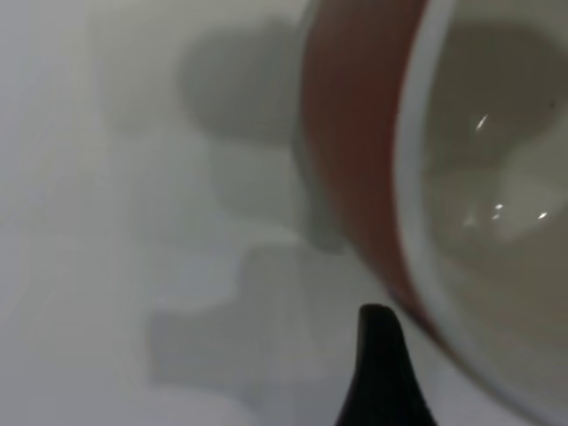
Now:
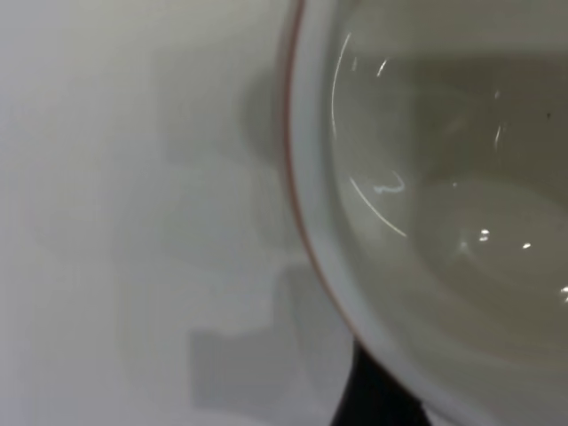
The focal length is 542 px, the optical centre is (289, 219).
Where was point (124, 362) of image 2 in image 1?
[45, 71]
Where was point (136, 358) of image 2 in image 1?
[58, 66]
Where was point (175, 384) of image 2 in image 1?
[108, 95]
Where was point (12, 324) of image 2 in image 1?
out of view
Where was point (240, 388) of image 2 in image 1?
[184, 94]
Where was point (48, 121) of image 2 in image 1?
out of view
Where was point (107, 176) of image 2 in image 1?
out of view
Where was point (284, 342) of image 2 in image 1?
[230, 32]
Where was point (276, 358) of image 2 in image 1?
[222, 54]
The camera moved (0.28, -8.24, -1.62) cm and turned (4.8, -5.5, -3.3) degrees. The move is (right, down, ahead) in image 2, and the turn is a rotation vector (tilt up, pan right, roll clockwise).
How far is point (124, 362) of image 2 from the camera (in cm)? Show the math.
In image 1: (45, 71)
Lens distortion: small
With the camera's turn undone = (45, 71) rotated by (-4.8, 5.5, 3.3) degrees = (116, 112)
Disparity in y = 112 − 362 = -250 px
Pixels from centre = 112 − 219 = -107 px
Depth = (focal length × move down − pixels from centre × move ahead) / disparity = (542 × (-8.24) − (-107) × (-1.62)) / (-250) = (-4466.08 − 173.34) / (-250) = -4639.42 / (-250) = 18.6 cm
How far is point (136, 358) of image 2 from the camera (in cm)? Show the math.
In image 1: (58, 66)
Lens distortion: small
With the camera's turn undone = (58, 66) rotated by (-4.8, 5.5, 3.3) degrees = (128, 108)
Disparity in y = 108 − 358 = -250 px
Pixels from centre = 108 − 219 = -111 px
Depth = (focal length × move down − pixels from centre × move ahead) / disparity = (542 × (-8.24) − (-111) × (-1.62)) / (-250) = (-4466.08 − 179.82) / (-250) = -4645.9 / (-250) = 18.6 cm
